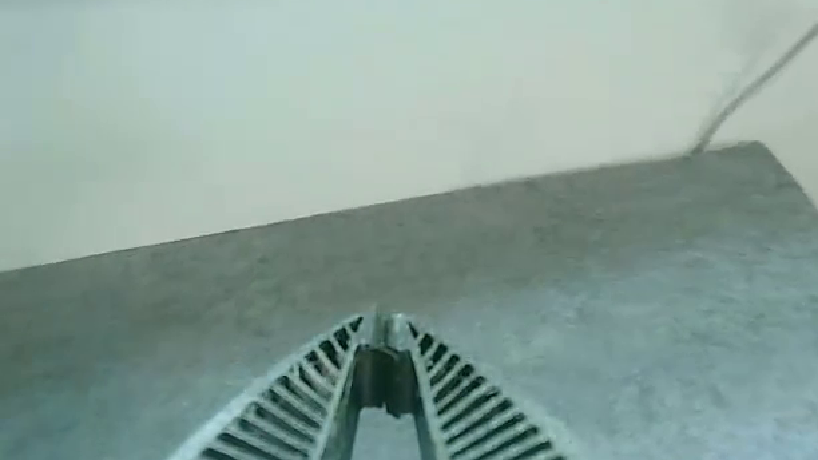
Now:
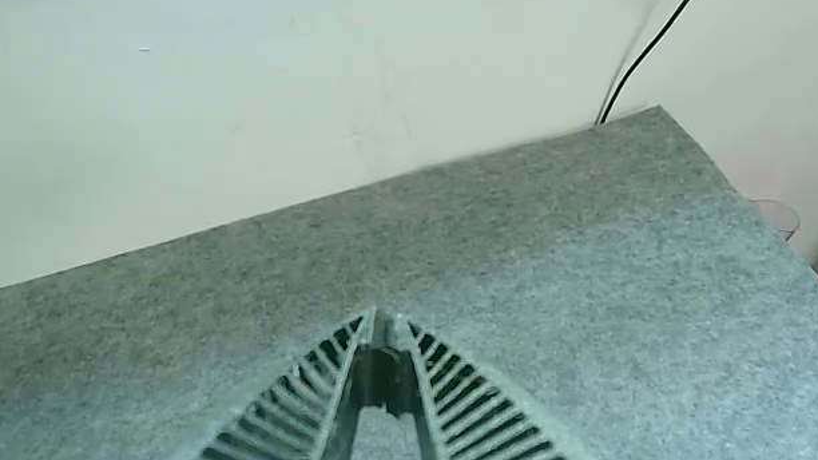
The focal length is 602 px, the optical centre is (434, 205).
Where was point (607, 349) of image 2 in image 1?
[690, 373]
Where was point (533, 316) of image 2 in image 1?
[616, 332]
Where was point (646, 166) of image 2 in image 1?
[741, 199]
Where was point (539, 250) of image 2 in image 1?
[625, 270]
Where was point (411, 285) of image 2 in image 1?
[497, 288]
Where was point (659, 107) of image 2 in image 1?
[759, 143]
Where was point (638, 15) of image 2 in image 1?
[748, 49]
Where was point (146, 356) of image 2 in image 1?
[251, 323]
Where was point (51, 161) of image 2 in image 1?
[191, 137]
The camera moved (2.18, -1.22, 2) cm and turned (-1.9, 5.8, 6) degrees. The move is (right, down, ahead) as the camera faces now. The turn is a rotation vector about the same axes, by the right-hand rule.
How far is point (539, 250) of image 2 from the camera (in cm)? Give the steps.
Same point in image 1: (625, 270)
Lens distortion: small
With the camera's turn undone = (625, 270) rotated by (1.9, -5.8, -6) degrees = (564, 232)
Disparity in x = 564 − 539 = 25 px
Pixels from centre = 564 − 434 = 130 px
Depth = (focal length × move right − pixels from centre × move ahead) / disparity = (602 × 2.18 − 130 × 2) / 25 = (1312.36 − 260) / 25 = 1052.36 / 25 = 42.1 cm
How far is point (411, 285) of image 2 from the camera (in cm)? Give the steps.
Same point in image 1: (497, 288)
Lens distortion: small
With the camera's turn undone = (497, 288) rotated by (1.9, -5.8, -6) degrees = (443, 264)
Disparity in x = 443 − 411 = 32 px
Pixels from centre = 443 − 434 = 9 px
Depth = (focal length × move right − pixels from centre × move ahead) / disparity = (602 × 2.18 − 9 × 2) / 32 = (1312.36 − 18) / 32 = 1294.36 / 32 = 40.4 cm
